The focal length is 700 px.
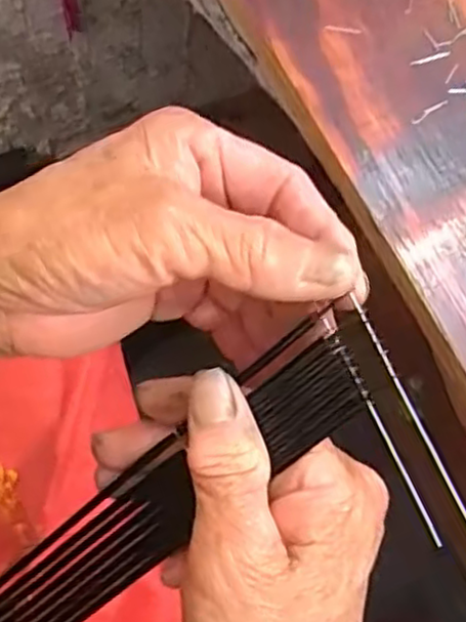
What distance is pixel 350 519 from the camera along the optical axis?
8.47 inches

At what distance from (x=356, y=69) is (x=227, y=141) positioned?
0.162 meters

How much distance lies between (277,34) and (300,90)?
38 mm

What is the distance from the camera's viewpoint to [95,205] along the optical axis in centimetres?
19.7

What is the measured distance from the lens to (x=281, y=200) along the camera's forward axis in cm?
22.3

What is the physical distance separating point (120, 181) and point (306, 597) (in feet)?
0.427

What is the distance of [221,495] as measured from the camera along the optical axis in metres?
0.214

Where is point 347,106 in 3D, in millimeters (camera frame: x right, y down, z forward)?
(56, -101, 349)

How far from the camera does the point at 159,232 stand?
19.3 cm

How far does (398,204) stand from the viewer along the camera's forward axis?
0.336m

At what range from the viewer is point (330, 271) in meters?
0.207

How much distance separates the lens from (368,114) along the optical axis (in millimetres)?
348

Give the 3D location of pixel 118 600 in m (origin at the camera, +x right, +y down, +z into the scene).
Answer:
(-0.083, 0.207, 0.503)

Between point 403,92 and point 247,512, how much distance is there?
236 millimetres

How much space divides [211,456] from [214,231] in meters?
0.071

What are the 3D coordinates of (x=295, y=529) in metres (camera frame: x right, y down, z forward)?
(0.018, 0.065, 0.214)

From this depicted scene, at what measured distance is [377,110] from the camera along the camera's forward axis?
13.75 inches
